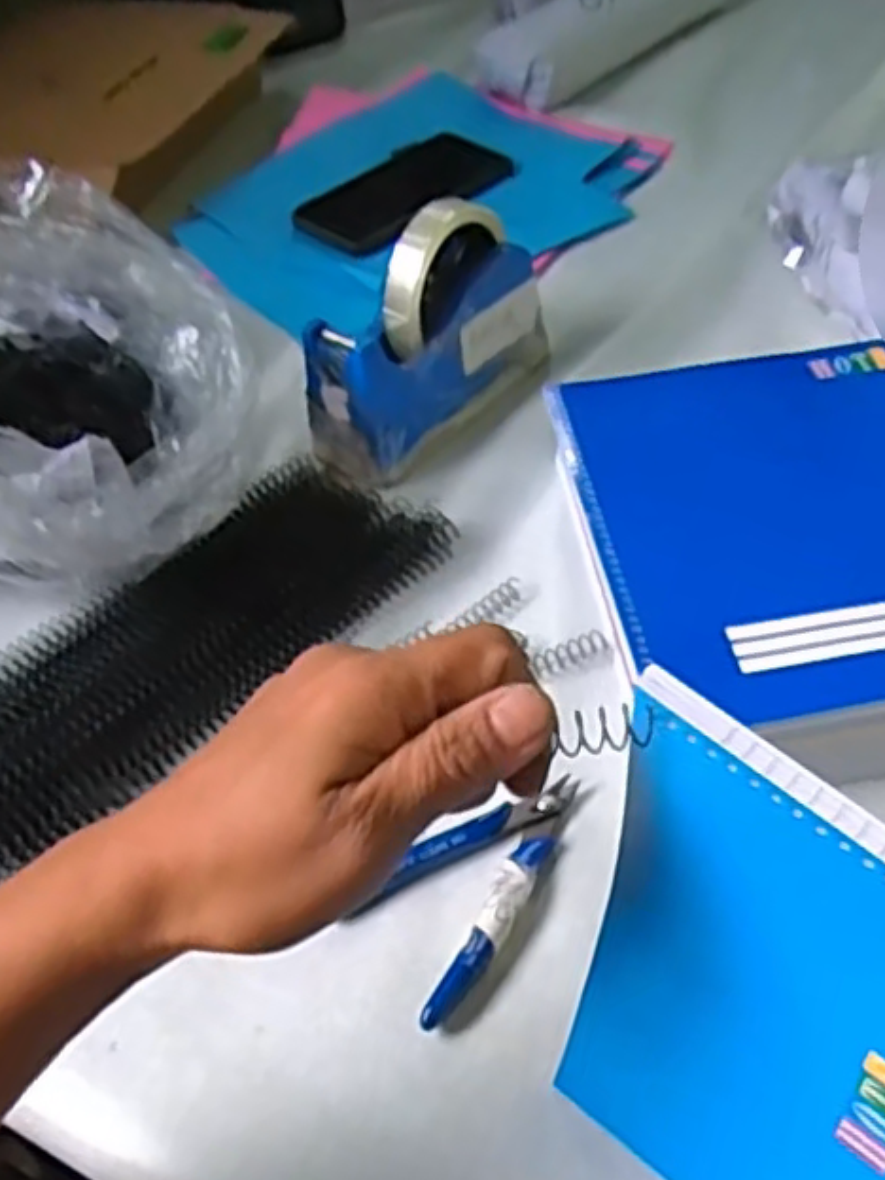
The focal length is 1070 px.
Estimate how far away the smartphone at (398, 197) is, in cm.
82.1
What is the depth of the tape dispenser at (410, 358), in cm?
61.4
